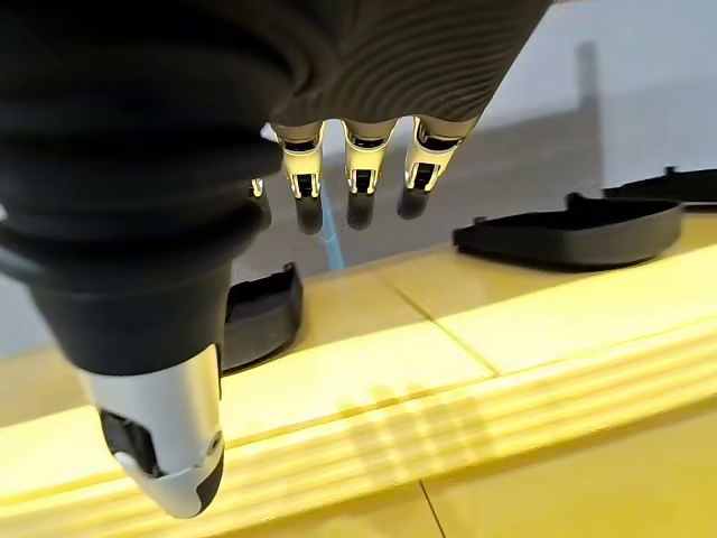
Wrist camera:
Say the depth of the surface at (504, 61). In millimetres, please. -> 79 mm
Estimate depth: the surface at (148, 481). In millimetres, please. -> 76 mm
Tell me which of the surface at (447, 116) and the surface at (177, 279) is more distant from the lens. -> the surface at (447, 116)
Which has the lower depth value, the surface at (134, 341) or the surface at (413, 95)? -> the surface at (134, 341)
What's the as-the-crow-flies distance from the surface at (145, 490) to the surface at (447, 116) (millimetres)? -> 118 mm
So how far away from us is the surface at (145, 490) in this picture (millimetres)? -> 79 mm
